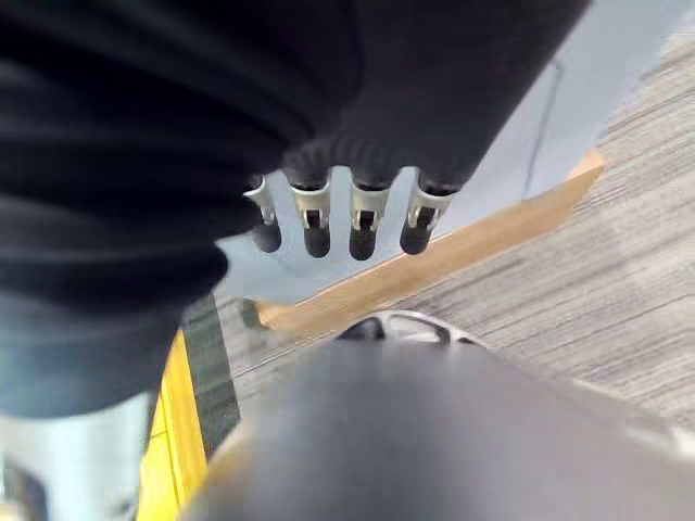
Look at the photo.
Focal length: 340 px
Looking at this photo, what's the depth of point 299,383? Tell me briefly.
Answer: Roughly 20.2 cm from the viewpoint.
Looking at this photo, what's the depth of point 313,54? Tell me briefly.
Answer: Roughly 5.6 cm from the viewpoint.
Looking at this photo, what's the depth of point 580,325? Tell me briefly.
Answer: Roughly 47.5 cm from the viewpoint.
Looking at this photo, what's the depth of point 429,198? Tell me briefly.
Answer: Roughly 12.9 cm from the viewpoint.
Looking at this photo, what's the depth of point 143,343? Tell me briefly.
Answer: Roughly 7.2 cm from the viewpoint.
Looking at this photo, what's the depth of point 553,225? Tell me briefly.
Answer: Roughly 49.5 cm from the viewpoint.
